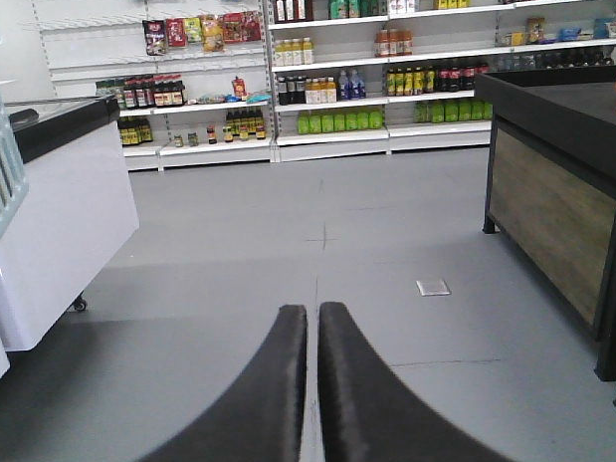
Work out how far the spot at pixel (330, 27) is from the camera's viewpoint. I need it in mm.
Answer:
It's about 3907 millimetres away.
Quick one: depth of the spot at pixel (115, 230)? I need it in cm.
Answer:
It's roughly 174.7 centimetres from the lens.
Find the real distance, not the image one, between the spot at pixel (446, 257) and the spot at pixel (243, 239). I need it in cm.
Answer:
Around 102.8 centimetres, point to point.
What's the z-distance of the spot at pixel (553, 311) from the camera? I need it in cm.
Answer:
It's about 176.2 centimetres away.
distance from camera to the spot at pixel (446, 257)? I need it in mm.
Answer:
2215 millimetres from the camera.
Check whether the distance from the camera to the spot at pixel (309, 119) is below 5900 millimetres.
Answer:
yes
